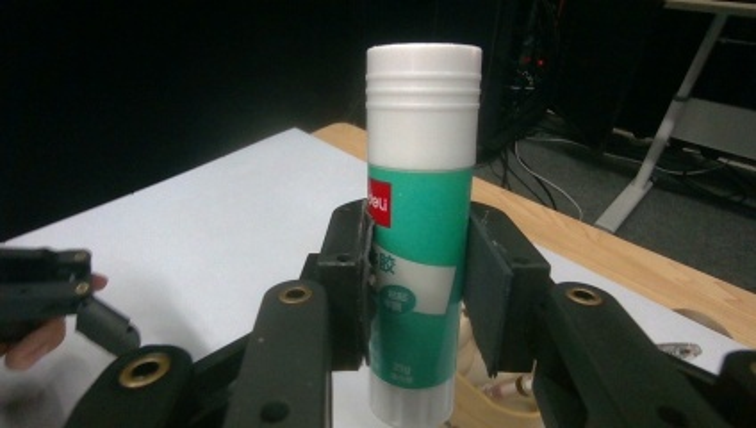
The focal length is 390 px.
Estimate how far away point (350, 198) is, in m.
0.459
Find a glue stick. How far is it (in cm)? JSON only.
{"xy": [423, 75], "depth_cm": 7.7}
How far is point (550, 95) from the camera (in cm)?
191.6
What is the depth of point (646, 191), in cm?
152.5
